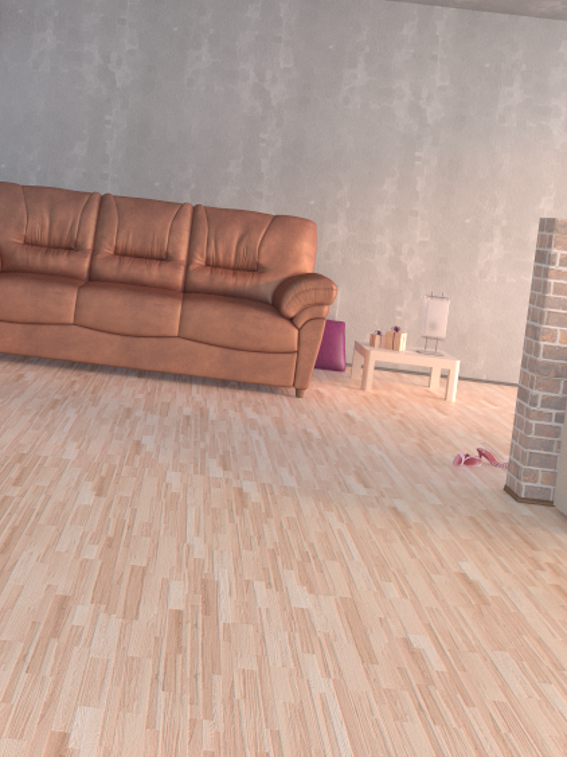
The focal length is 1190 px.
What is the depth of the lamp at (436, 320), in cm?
714.5
